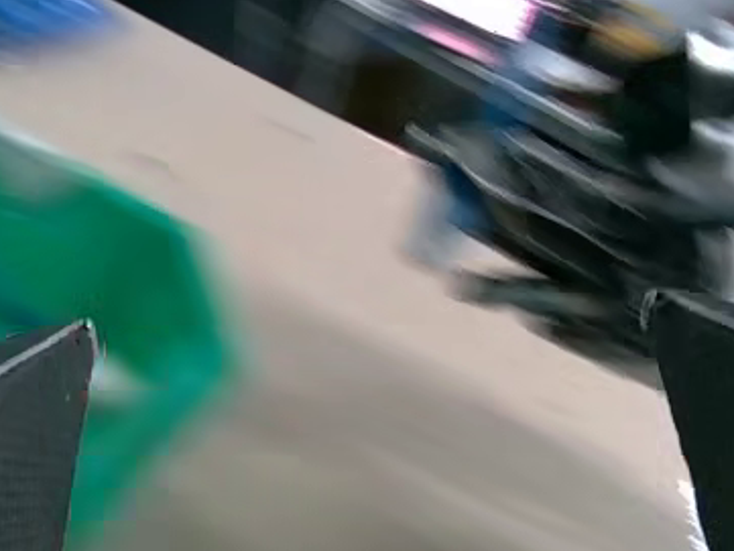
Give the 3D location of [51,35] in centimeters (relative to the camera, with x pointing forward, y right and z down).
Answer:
(62.5, -25.1, -19.2)

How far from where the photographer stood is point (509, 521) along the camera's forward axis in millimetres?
351

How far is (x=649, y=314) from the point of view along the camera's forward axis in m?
0.11

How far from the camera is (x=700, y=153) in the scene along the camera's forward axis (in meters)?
0.28

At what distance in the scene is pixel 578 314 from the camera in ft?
0.95

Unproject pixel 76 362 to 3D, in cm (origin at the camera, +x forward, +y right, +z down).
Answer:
(9.2, -3.4, 1.0)

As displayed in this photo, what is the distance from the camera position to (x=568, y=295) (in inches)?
11.37

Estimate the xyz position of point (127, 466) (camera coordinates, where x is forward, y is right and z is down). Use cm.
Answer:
(25.3, -7.8, 6.2)

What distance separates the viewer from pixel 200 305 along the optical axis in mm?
318

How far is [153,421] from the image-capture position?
0.865 feet

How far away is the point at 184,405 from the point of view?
0.929 feet

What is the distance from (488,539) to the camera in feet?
1.10
